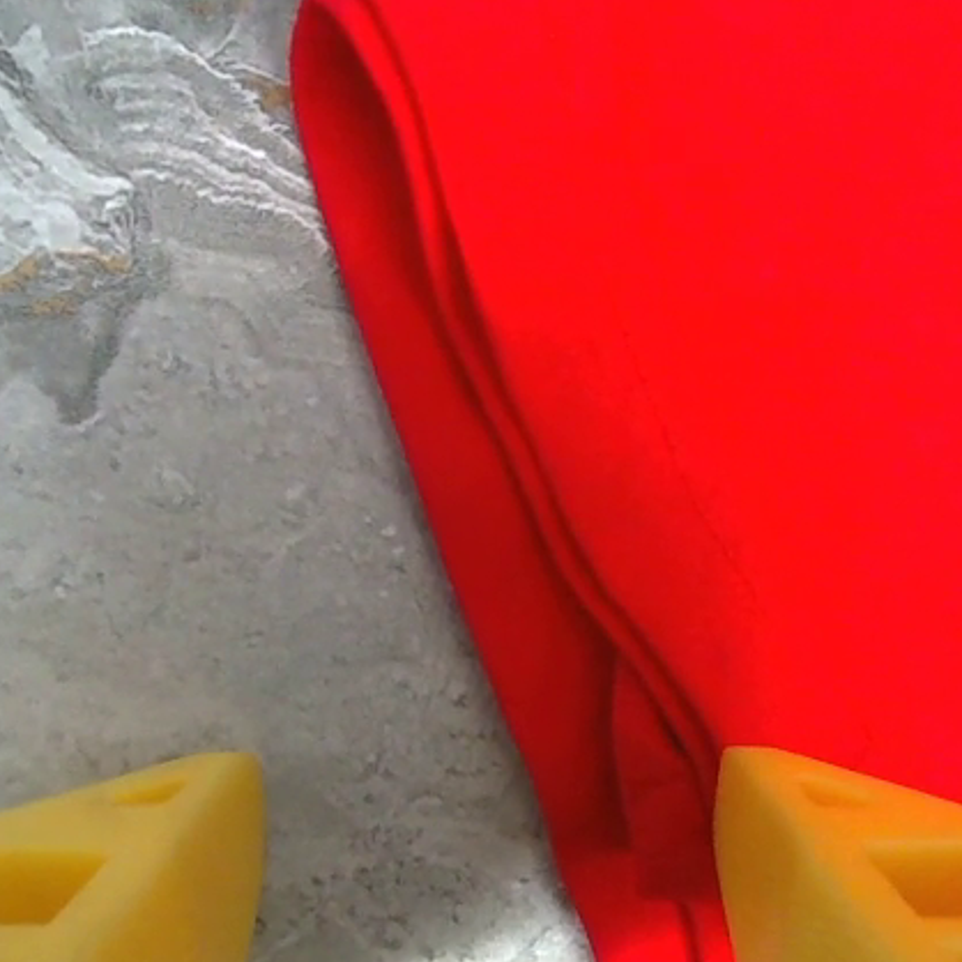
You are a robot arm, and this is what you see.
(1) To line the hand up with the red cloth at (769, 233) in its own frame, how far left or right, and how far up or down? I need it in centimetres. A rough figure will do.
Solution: right by 3 cm, then up by 5 cm
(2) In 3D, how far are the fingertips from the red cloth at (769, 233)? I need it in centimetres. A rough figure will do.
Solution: 7 cm
